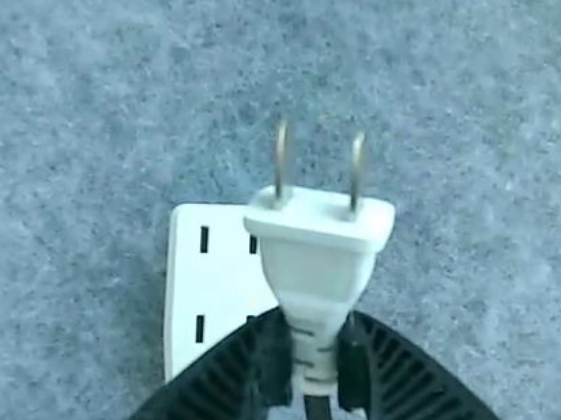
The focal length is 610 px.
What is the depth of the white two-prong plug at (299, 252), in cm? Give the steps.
Physical span ~ 2.1 cm
Edge pixels: (257, 238), (369, 277)
Span in the image = sqrt((369 - 257)**2 + (277 - 238)**2) = 119 px
Distance from the camera = focal length * physical span / span in the image = 610 * 2.1 / 119 = 10.8 cm
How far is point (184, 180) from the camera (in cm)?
17.2
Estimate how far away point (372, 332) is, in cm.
11.7
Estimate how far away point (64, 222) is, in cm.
16.7
